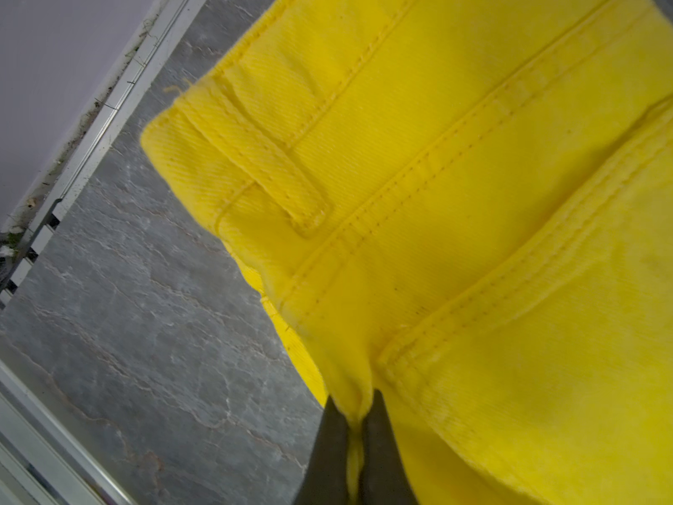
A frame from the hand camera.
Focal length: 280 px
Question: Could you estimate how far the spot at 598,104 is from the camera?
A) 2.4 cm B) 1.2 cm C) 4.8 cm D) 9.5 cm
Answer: D

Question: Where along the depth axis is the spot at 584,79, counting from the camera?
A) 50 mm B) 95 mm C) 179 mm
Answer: B

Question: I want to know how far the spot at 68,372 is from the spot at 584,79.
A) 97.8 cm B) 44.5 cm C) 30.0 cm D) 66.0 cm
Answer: C

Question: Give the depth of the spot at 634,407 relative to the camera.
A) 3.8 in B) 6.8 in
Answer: A

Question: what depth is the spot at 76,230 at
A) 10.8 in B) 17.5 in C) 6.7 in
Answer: C

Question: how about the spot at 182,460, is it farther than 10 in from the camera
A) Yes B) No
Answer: B

